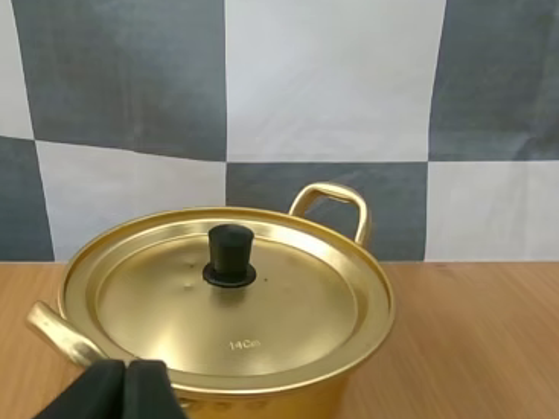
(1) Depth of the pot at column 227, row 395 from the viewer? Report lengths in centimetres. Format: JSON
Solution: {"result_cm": 23.7}
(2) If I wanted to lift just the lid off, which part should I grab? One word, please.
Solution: Knob
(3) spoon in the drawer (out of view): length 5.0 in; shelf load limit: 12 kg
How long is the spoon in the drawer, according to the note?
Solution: The note gives the spoon's length as 5.0 in.
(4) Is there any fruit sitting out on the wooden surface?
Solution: No, there isn't any.
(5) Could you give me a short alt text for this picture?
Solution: A covered gold-colored pot sits on a wooden surface in front of a gray and white checkered backdrop.
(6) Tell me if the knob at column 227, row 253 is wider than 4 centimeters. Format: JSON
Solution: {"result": false}
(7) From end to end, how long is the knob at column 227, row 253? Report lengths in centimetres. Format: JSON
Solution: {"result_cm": 3.1}
